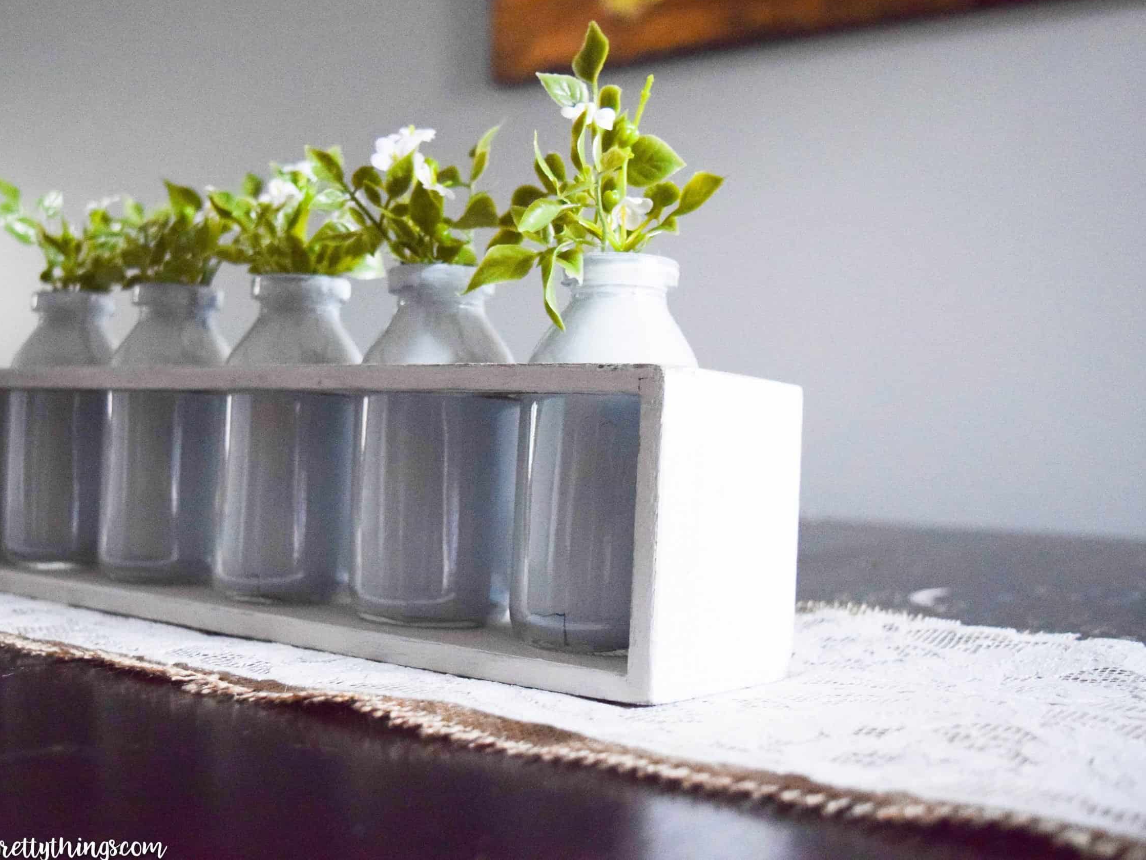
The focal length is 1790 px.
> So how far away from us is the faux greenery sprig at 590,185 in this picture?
25.3 inches
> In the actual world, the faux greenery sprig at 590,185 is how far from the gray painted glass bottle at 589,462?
3.9 inches
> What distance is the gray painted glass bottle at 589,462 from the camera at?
24.9 inches
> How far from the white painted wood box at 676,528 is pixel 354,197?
7.9 inches
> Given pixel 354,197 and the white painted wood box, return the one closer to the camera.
the white painted wood box
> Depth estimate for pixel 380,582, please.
26.8 inches
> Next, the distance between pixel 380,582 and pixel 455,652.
2.0 inches
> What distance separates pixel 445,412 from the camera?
26.5 inches
